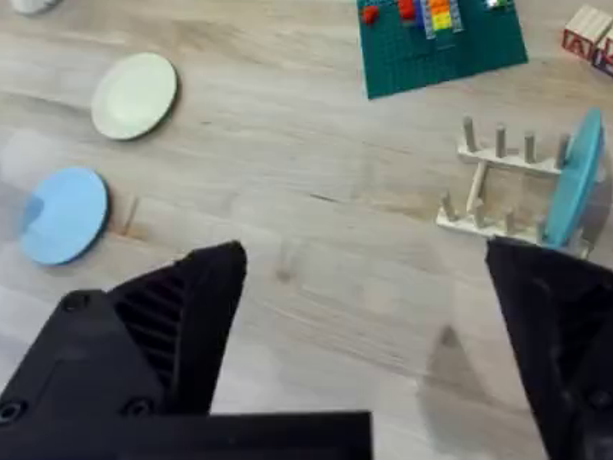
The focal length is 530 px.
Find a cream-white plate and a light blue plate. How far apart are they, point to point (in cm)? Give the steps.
Cream-white plate: at (136, 96), depth: about 62.8 cm
Light blue plate: at (65, 214), depth: about 59.8 cm
Offset across the image: about 15.5 cm
Depth offset = 62.8 - 59.8 = 3.0 cm
Straight-line distance = sqrt(offset across the image^2 + depth offset^2) = sqrt(15.5^2 + 3.0^2) = 15.8 cm
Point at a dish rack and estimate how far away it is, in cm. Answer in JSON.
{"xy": [502, 177], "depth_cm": 47.7}
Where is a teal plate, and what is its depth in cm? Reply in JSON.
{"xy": [576, 177], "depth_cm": 36.6}
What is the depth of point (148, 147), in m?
0.603
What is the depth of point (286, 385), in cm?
46.9
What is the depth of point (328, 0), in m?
0.601
